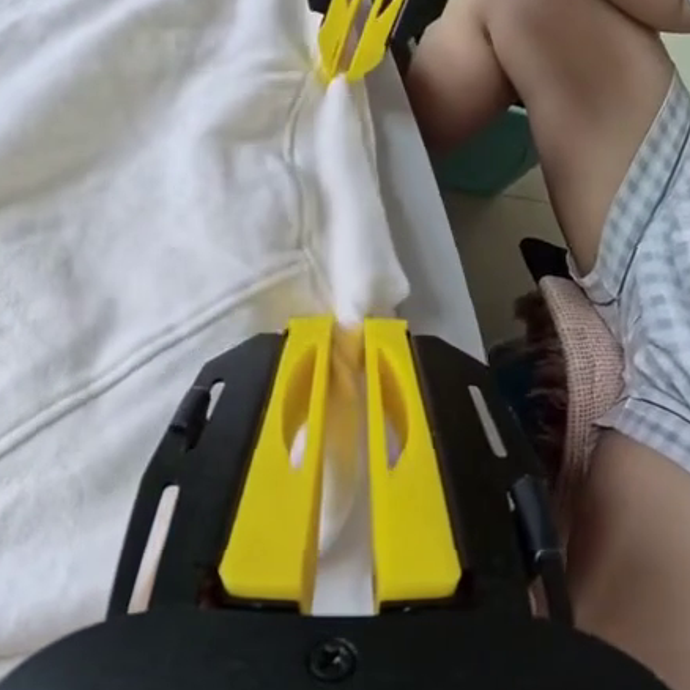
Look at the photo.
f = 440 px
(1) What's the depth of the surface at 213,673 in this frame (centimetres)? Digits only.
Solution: 4.7
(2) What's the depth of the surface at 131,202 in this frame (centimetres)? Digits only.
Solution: 22.5
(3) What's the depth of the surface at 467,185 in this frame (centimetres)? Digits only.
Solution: 117.3
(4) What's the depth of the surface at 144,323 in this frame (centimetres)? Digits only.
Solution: 21.1
